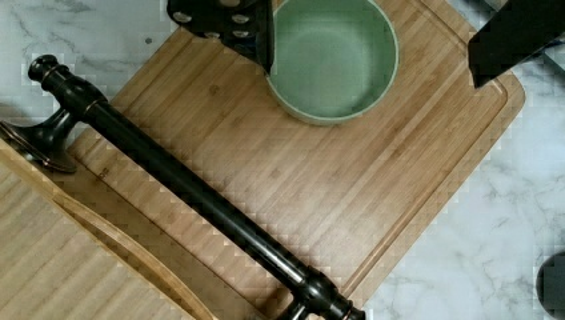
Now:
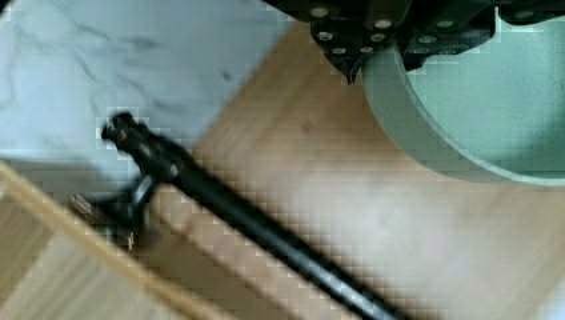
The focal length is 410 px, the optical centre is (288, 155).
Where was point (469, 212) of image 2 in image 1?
[340, 168]
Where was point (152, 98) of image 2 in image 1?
[80, 54]
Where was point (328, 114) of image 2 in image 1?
[233, 80]
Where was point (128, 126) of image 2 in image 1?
[52, 66]
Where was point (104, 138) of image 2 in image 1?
[31, 75]
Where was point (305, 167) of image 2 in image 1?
[210, 123]
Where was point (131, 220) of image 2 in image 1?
[50, 146]
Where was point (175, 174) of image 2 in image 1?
[89, 110]
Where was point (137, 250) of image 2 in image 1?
[53, 174]
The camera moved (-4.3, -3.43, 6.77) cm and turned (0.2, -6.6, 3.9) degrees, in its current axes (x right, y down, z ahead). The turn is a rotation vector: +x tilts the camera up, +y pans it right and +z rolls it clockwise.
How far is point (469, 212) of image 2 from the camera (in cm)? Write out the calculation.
In image 1: (340, 168)
Lens distortion: small
With the camera's turn undone = (340, 168) rotated by (-0.2, 6.6, -3.9) degrees = (390, 164)
Parallax in x = 390 − 469 = -79 px
Pixels from centre = 390 − 288 = 102 px
Depth = (focal length × move right − pixels from centre × move ahead) ÷ parallax = (410 × (-4.3) − 102 × 6.77) ÷ (-79) = (-1763 − 690.54) ÷ (-79) = -2453.54 ÷ (-79) = 31.1 cm
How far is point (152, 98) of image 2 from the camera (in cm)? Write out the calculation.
In image 1: (80, 54)
Lens distortion: small
With the camera's turn undone = (80, 54) rotated by (-0.2, 6.6, -3.9) degrees = (131, 73)
Parallax in y = 73 − 98 = -25 px
Pixels from centre = 73 − 155 = -82 px
Depth = (focal length × move down − pixels from centre × move ahead) ÷ parallax = (410 × (-3.43) − (-82) × 6.77) ÷ (-25) = (-1406.3 − (-555.14)) ÷ (-25) = -851.16 ÷ (-25) = 34.0 cm
